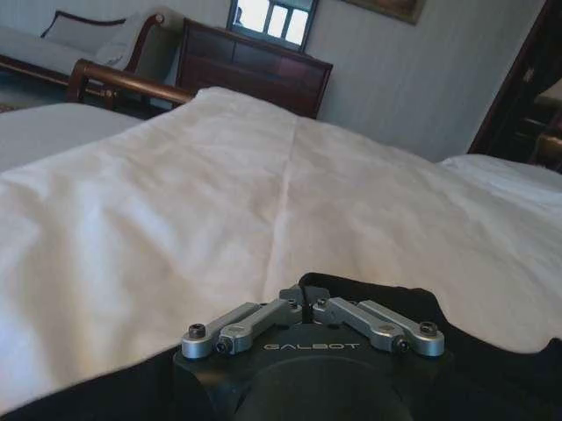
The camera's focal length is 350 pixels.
Q: Distance of point column 504, row 32 from the lens? Tell me briefly.
A: Point column 504, row 32 sits 9.5 ft from the camera.
Q: Measured from the camera, is point column 200, row 53 farther than point column 466, row 131? Yes or no?
A: no
Q: Quick sanity check: point column 313, row 38 more than 17 ft out from the camera? Yes or no?
A: no
Q: Given 7.6 ft, is point column 506, row 32 nearer the camera than that? Yes or no?
A: no
Q: How far is point column 483, row 137 from me, looking through this camera? Answer in a sentence.
A: Relative to the camera, point column 483, row 137 sits at a depth of 10.3 ft.
